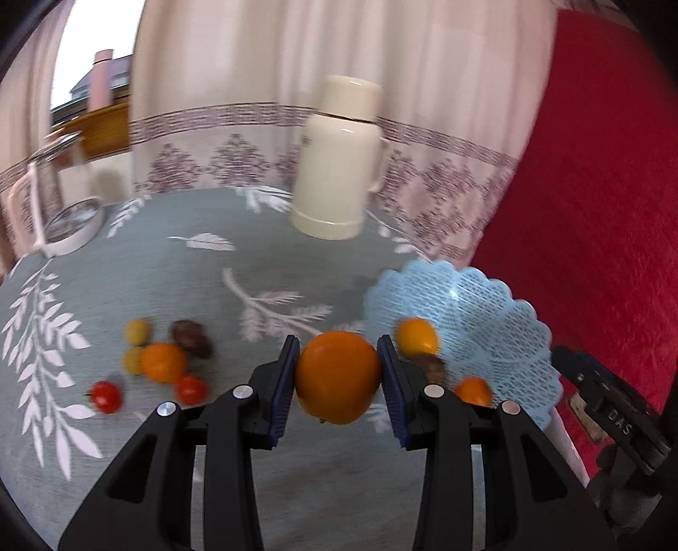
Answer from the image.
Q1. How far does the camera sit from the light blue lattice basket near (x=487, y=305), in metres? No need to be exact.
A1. 0.28 m

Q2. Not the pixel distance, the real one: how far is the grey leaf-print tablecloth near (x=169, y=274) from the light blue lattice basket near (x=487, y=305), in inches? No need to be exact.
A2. 15 in

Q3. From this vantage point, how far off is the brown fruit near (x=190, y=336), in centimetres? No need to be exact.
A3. 19 cm

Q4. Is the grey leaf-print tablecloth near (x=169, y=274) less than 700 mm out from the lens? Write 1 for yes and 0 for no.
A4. 1

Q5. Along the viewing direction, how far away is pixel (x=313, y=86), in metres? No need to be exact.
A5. 0.47 m

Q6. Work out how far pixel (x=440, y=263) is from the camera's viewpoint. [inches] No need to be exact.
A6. 11 in

